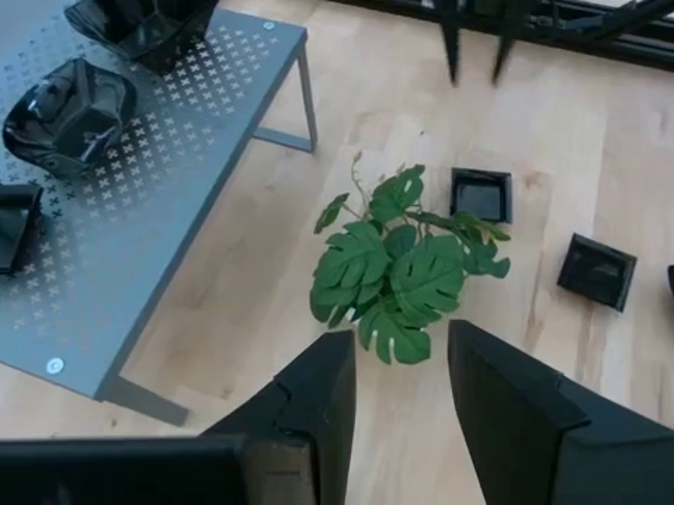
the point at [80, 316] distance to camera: 27.3 cm.
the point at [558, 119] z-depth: 52.0 cm.
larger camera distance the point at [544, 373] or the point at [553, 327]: The point at [553, 327].
